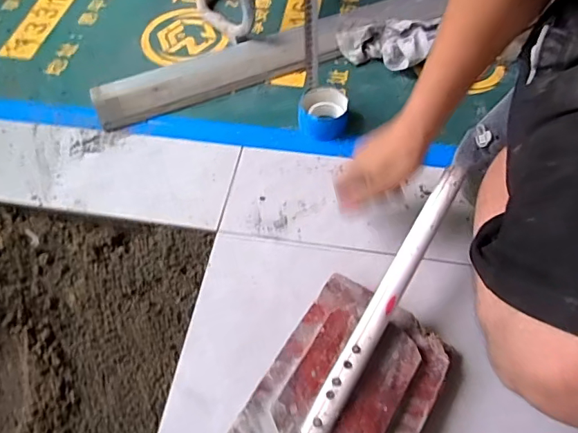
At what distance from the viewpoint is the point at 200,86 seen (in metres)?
0.779

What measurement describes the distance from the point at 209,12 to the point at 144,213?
43.5 cm

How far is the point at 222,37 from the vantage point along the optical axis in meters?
0.854

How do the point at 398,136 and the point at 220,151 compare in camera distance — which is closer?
the point at 398,136

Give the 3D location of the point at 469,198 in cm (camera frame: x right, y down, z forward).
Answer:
(25.1, -2.5, 65.6)

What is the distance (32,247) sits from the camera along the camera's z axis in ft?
2.221

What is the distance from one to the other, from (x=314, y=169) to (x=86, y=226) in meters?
0.343

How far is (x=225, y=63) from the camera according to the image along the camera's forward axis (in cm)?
79.9

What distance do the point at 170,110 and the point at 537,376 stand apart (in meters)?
0.645

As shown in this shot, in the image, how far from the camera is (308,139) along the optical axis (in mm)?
727

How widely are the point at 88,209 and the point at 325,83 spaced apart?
0.429 meters

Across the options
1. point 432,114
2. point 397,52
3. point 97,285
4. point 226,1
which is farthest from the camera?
point 226,1

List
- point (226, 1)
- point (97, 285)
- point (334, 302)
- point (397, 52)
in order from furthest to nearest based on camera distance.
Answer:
point (226, 1) > point (397, 52) > point (97, 285) > point (334, 302)

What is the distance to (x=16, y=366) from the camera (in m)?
0.554

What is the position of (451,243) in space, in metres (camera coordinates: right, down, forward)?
(0.215, 0.035, 0.625)

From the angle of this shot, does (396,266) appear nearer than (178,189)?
Yes

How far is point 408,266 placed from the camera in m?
0.497

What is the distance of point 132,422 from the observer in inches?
20.49

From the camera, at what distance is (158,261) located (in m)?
0.623

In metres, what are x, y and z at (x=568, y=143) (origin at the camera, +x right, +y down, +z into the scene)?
(0.190, -0.049, 0.319)

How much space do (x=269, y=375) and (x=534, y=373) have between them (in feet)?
0.927

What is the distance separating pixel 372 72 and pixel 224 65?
9.97 inches

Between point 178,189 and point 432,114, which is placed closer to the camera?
point 432,114
